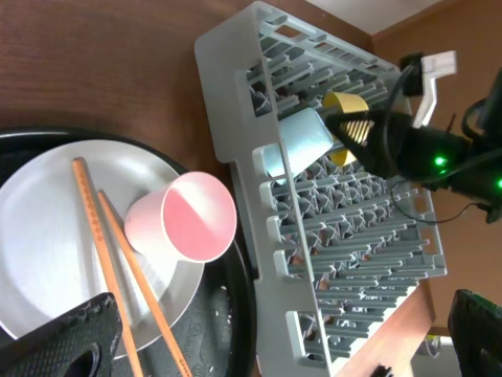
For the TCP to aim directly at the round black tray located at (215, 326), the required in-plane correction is 7.9cm to the left and 23.2cm down.
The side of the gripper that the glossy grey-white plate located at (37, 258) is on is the left.
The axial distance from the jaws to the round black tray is 20.3cm.
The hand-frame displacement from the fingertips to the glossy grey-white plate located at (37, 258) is 19.5cm to the left, 9.2cm down and 14.1cm forward.
